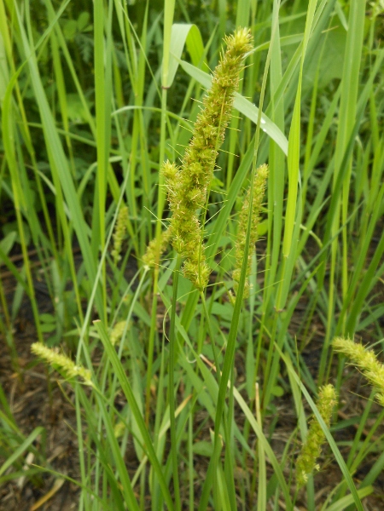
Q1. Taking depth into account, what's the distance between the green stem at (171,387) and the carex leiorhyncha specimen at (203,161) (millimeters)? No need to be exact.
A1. 68 mm.

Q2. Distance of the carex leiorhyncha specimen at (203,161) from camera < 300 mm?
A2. Yes.

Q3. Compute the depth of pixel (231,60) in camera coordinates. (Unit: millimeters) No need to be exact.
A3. 140 mm.

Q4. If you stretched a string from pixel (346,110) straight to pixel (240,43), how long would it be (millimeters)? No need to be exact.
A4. 100 mm.

